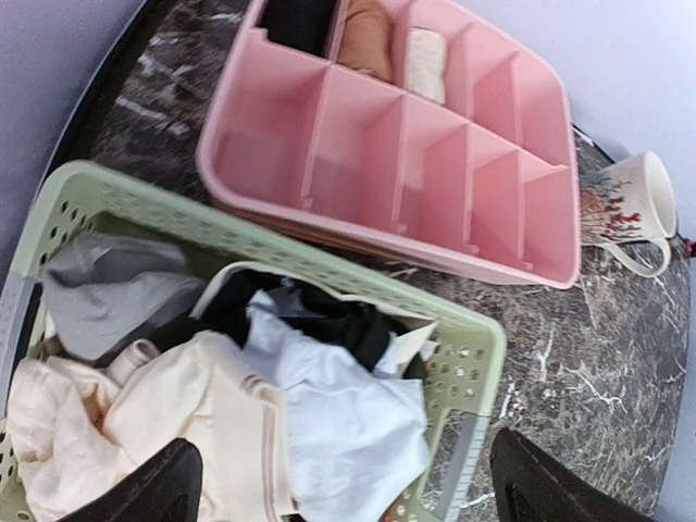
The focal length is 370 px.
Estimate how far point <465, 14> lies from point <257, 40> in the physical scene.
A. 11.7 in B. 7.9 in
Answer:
B
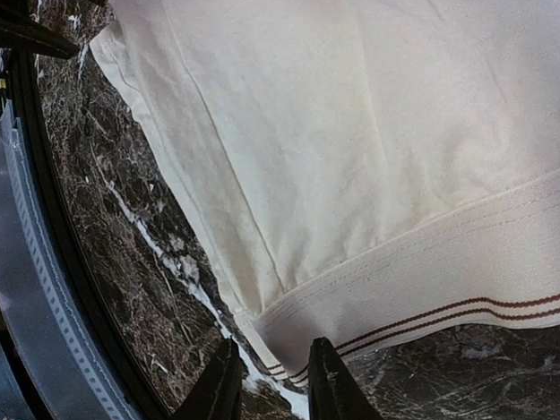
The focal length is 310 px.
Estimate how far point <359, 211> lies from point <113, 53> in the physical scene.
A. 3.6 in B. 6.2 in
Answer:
B
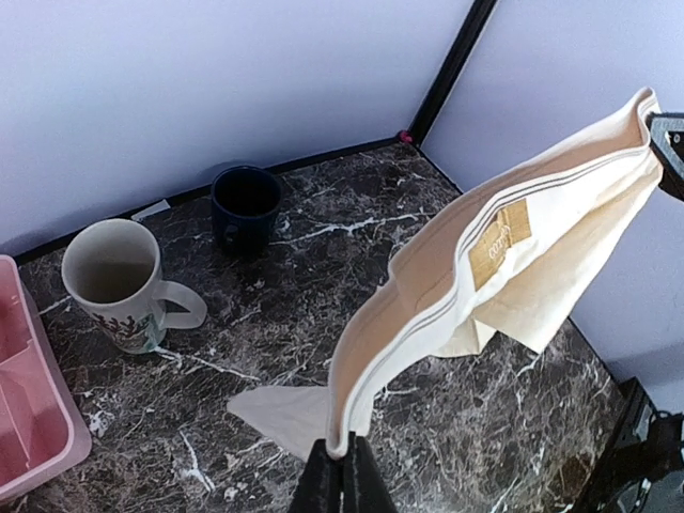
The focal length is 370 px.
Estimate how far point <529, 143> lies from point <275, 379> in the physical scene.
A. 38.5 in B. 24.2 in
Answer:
B
